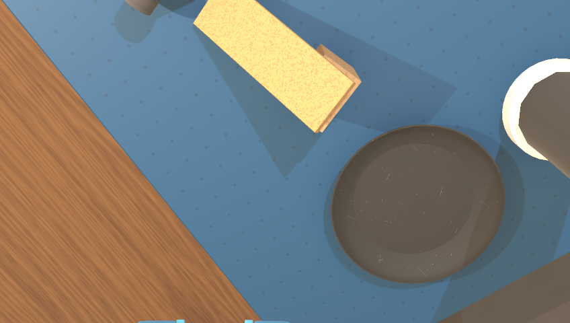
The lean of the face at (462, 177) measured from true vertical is 90°.
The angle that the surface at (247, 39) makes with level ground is 32°.
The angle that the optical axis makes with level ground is 70°.
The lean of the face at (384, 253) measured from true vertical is 67°.
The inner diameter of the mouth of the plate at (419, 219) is 16 centimetres.
